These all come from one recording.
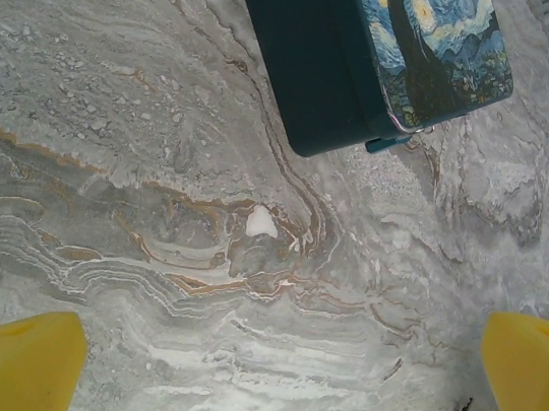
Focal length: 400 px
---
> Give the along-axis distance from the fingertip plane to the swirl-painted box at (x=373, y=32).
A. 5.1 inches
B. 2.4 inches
A.
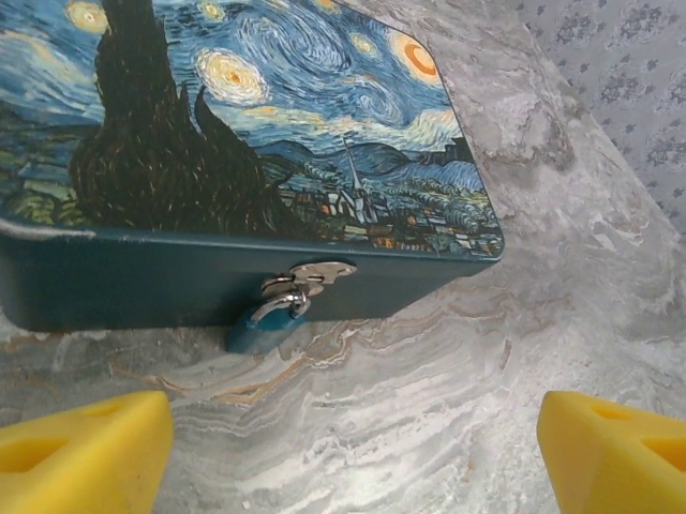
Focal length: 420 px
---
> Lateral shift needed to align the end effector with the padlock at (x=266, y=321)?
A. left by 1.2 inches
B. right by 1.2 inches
A.
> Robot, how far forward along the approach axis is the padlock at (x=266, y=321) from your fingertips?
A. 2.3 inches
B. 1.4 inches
A.
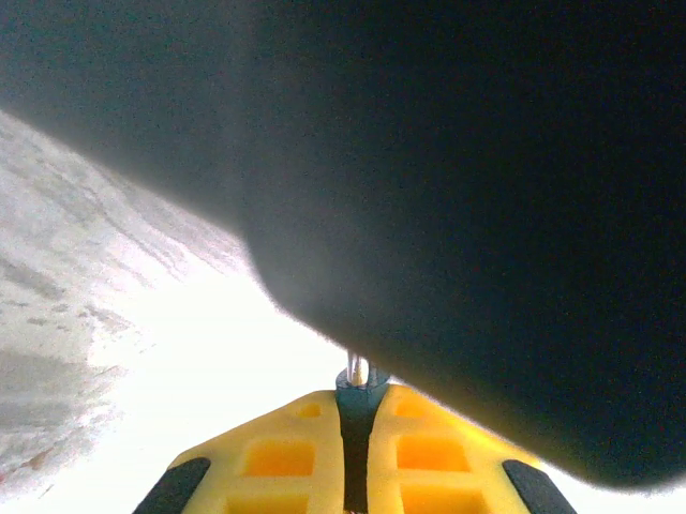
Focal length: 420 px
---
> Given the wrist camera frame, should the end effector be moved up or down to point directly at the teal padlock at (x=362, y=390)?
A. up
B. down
A.
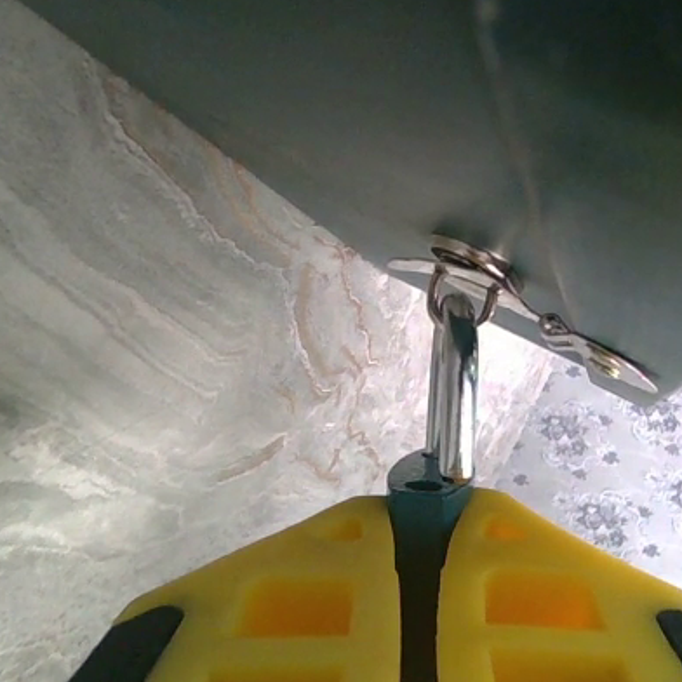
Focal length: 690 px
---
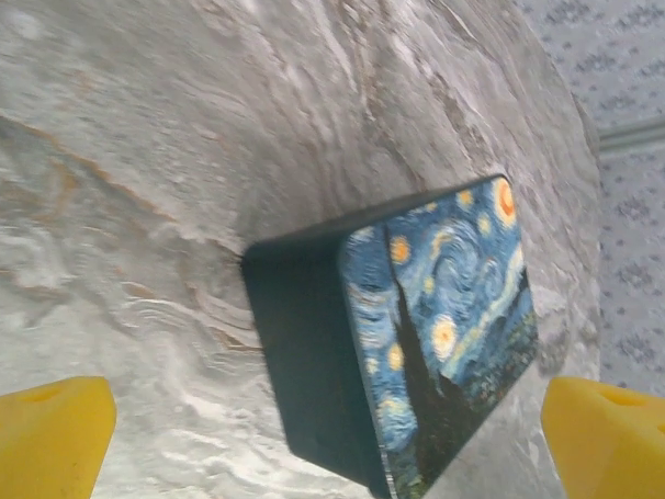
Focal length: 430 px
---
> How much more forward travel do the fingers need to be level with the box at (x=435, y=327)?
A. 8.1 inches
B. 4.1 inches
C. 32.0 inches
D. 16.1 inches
B.
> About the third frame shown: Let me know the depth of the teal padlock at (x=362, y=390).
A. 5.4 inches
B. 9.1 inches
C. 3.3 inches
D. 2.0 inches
C.
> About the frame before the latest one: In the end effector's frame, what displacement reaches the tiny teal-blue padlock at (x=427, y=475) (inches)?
right by 0.0 inches / up by 0.5 inches / back by 0.1 inches
